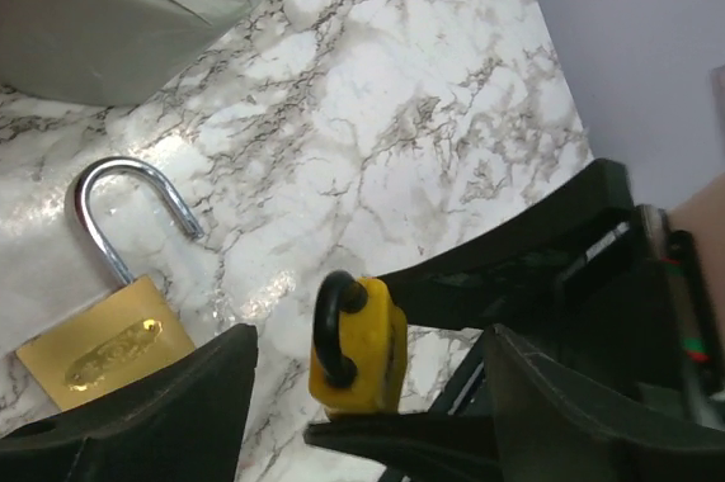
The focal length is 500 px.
Swiping the silver shackle near (112, 165) away from the gripper: right or left, from the camera's view?
(A) left
(B) right
A
Suppose a haze effect is added that grows stronger toward the top of the picture; which of the padlock near (128, 336) or the silver shackle near (112, 165) looks hazier?
(A) the padlock
(B) the silver shackle
B
With a gradient filter shading the upper part of the frame, which of the padlock near (128, 336) or the silver shackle near (112, 165) receives heavier shading?
(A) the silver shackle
(B) the padlock
A
